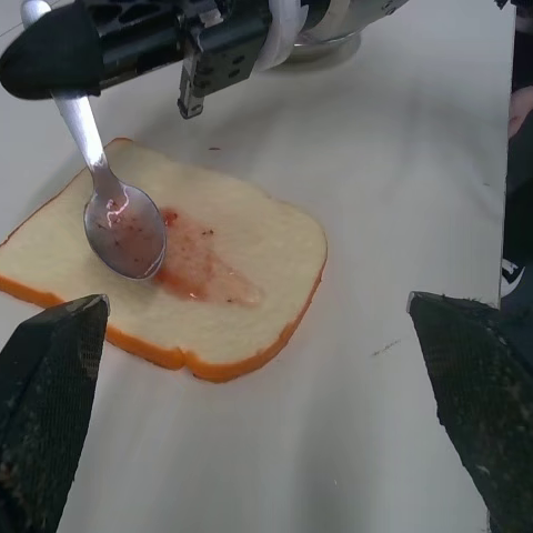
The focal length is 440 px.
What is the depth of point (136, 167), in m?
0.25
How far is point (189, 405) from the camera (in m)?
0.18
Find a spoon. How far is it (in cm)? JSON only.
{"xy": [113, 211], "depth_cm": 18.5}
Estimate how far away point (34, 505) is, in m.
0.06
